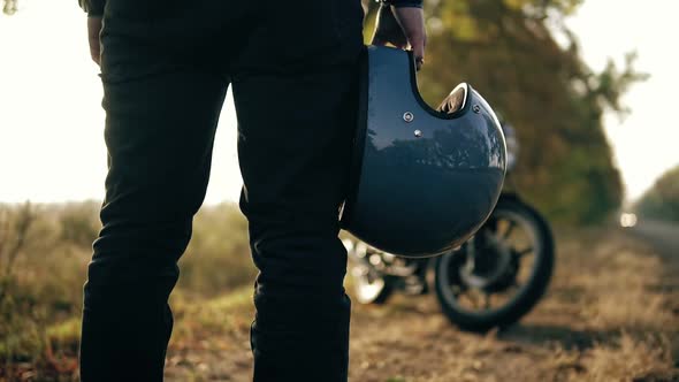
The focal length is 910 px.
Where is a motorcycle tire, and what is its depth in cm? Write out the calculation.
Location: (521, 295)
Endpoints: (455, 325), (548, 226)
Size in the image = sqrt((548 - 455)^2 + (325 - 226)^2) = 136 px
Real size ≈ 61.8 cm
Depth = focal length * real size / size in the image = 910 * 61.8 / 136 = 413.5 cm
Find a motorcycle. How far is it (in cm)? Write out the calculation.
Location: (470, 267)
Endpoints: (355, 292), (552, 246)
Size in the image = sqrt((552 - 355)^2 + (292 - 246)^2) = 202 px
Real size ≈ 98.3 cm
Depth = focal length * real size / size in the image = 910 * 98.3 / 202 = 442.8 cm
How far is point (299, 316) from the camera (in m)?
2.563
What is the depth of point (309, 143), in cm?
257.9
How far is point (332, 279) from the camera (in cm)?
259.5
